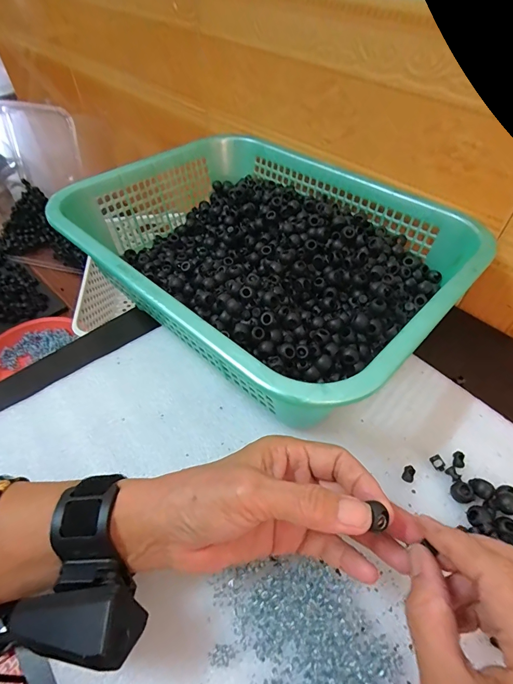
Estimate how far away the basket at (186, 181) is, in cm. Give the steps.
Opposite edges: (98, 174), (376, 392)
Actual size ~ 38.4 cm
Apparent size = sqrt((376 - 98)**2 + (392 - 174)**2) = 353 px
Focal length ~ 370 px
Depth = focal length * actual size / apparent size = 370 * 38.4 / 353 = 40.2 cm
